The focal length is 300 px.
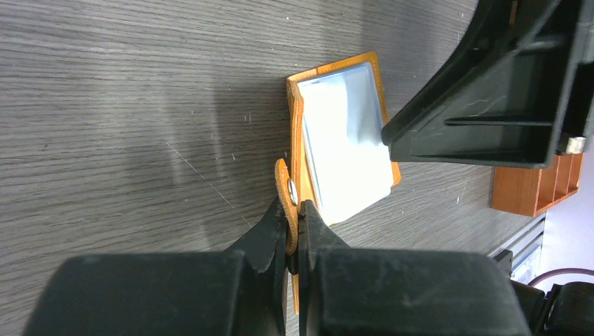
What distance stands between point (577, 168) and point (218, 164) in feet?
2.072

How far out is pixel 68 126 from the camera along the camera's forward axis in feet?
0.384

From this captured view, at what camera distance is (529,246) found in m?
0.561

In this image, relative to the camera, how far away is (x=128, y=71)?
12.7 centimetres

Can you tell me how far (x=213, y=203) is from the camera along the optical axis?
0.159 m

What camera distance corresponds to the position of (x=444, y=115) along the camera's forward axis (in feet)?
0.554

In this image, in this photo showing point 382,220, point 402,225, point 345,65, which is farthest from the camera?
point 402,225

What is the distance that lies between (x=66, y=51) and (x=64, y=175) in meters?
0.048

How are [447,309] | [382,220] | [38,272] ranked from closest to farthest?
[447,309] → [38,272] → [382,220]

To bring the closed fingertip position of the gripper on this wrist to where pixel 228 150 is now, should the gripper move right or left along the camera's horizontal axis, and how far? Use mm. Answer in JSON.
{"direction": "left", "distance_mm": 34}

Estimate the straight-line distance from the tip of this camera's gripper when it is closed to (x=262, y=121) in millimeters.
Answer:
53

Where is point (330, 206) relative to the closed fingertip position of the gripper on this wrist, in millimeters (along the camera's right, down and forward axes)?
(24, 6, 49)

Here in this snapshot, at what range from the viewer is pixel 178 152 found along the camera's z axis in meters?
0.145

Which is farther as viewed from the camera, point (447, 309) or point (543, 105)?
point (543, 105)

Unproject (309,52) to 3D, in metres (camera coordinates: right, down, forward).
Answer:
(0.008, -0.073, 0.186)

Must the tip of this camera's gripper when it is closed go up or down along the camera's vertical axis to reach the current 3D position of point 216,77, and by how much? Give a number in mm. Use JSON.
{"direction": "up", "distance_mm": 64}

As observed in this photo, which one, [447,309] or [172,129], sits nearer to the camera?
[447,309]

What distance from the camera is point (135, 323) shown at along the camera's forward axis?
3.0 centimetres

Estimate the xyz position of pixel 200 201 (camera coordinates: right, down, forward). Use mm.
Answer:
(-49, 16, 155)

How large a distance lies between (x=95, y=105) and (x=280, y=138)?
0.305ft

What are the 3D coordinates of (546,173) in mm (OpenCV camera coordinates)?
(353, 5, 423)

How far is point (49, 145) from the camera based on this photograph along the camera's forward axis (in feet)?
0.375

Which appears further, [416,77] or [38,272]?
[416,77]

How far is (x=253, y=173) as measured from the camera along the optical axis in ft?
0.564

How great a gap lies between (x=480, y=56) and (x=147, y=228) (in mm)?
209

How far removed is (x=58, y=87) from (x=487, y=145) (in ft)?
0.690

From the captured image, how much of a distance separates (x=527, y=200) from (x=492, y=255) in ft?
0.352
